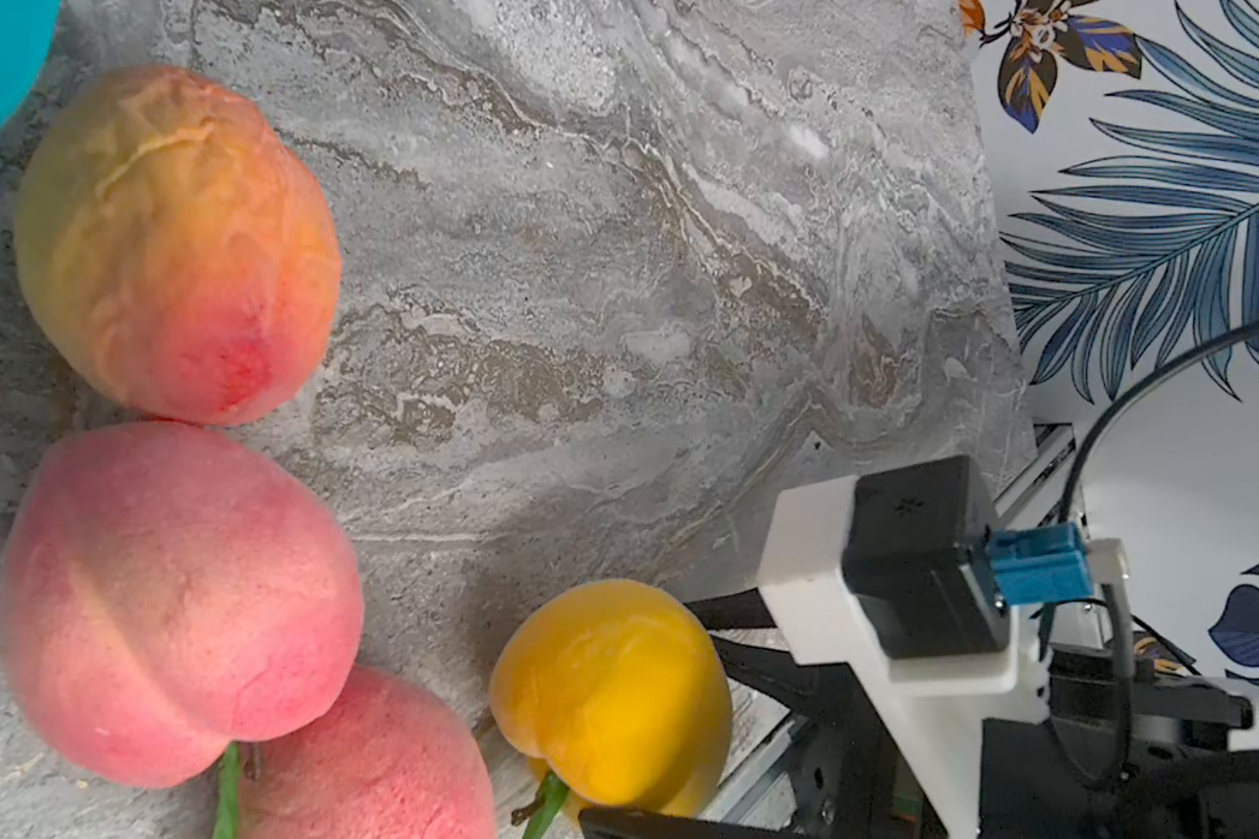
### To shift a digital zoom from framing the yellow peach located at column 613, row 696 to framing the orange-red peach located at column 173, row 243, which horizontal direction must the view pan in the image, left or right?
Left.

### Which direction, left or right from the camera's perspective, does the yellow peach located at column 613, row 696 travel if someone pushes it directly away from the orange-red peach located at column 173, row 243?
Right.

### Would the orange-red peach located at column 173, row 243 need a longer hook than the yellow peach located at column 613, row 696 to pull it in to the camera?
No.

